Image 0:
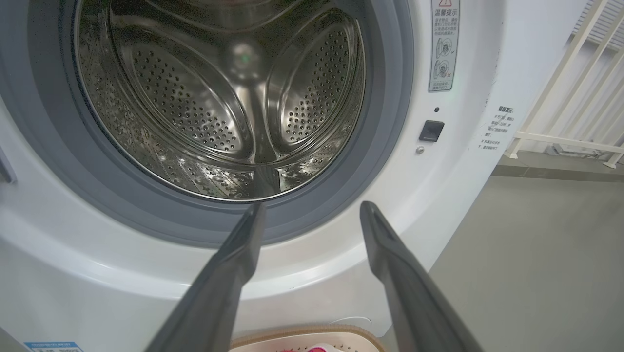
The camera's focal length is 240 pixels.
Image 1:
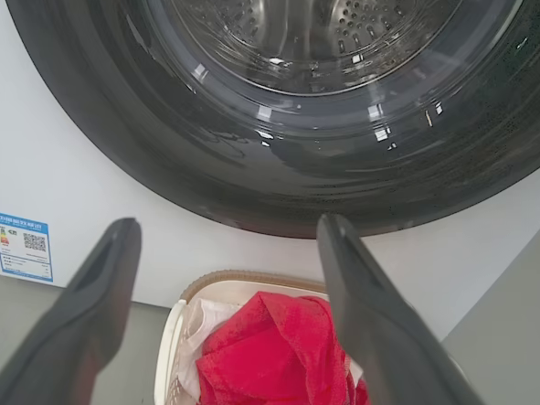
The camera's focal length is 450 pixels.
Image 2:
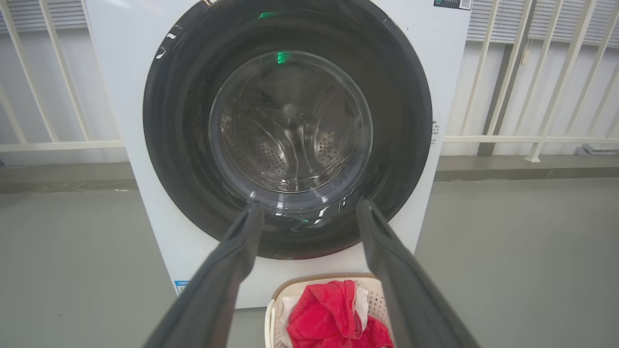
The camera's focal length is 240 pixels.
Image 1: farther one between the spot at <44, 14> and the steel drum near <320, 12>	The steel drum near <320, 12>
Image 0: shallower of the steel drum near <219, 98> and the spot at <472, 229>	The steel drum near <219, 98>
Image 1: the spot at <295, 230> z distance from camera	434 millimetres
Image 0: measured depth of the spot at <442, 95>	227 millimetres
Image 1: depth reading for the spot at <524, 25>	336 millimetres
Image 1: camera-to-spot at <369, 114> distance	414 millimetres
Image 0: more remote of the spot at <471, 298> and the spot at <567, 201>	The spot at <567, 201>
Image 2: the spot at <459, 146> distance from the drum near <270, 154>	1479 millimetres
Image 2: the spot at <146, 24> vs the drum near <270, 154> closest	The spot at <146, 24>
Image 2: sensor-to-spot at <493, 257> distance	781 millimetres
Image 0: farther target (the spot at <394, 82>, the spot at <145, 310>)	The spot at <145, 310>
